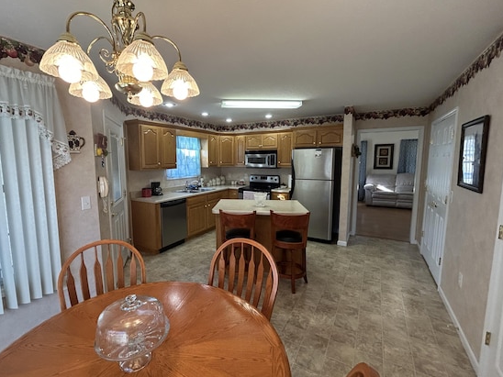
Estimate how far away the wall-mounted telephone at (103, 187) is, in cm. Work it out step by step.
Opposite edges: (102, 176), (104, 198)
Actual size parallel to the image plane ~ 20.3 cm
Size in pixels = sqrt((104 - 102)**2 + (198 - 176)**2) = 22 px
Focal length ~ 250 px
Distance = focal length * actual size / size in pixels = 250 * 20.3 / 22 = 230.7 cm
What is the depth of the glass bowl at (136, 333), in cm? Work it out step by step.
Opposite edges: (132, 293), (132, 372)
Actual size parallel to the image plane ~ 30.5 cm
Size in pixels = 372 - 293 = 79 px
Distance = focal length * actual size / size in pixels = 250 * 30.5 / 79 = 96.5 cm
